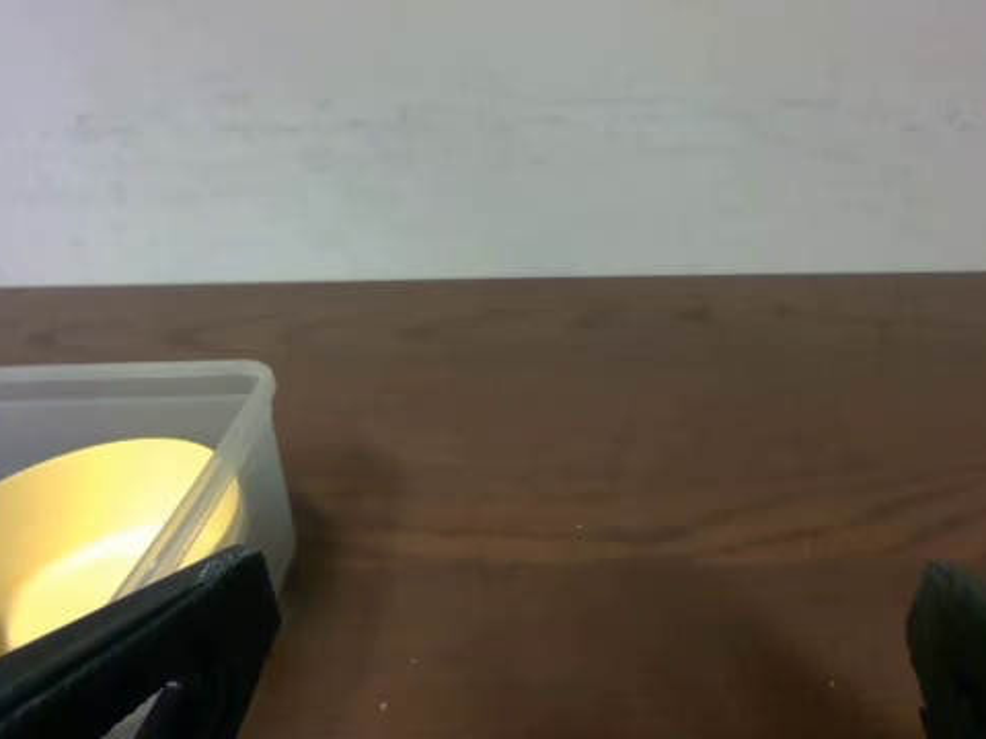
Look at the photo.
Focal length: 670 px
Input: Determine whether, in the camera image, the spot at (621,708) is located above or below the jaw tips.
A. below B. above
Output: A.
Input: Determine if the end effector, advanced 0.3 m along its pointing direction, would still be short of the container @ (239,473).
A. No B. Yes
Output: A.
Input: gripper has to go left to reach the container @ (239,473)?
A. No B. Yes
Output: B.
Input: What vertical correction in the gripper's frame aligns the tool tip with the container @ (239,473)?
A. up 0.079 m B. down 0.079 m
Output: B.
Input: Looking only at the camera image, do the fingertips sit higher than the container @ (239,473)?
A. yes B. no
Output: B.
